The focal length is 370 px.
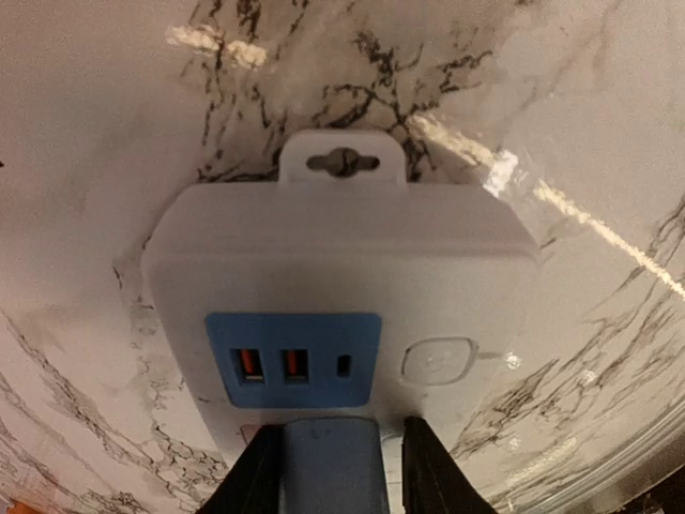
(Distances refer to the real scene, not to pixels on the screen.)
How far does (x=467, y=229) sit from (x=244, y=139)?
5.1cm

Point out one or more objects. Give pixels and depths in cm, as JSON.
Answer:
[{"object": "plug", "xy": [330, 466], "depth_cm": 7.6}]

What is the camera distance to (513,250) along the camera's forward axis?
0.200 ft

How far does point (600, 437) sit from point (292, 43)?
0.30 m

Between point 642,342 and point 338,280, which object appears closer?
point 338,280

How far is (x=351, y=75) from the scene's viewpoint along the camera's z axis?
0.232 feet

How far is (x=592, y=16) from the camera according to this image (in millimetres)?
60

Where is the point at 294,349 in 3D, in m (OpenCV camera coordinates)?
(-0.007, 0.018, 0.070)

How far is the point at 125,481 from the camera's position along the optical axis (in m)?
0.20

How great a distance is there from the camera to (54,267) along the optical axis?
9.5 centimetres

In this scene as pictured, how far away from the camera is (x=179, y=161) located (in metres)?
0.08

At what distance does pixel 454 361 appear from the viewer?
0.247 feet

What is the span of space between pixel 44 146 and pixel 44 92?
1.5cm

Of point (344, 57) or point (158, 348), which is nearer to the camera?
point (344, 57)

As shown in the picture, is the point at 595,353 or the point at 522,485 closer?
the point at 595,353

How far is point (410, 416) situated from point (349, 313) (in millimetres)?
42

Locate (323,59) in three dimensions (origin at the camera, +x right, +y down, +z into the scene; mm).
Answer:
(-2, -40, 69)

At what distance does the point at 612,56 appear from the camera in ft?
0.21
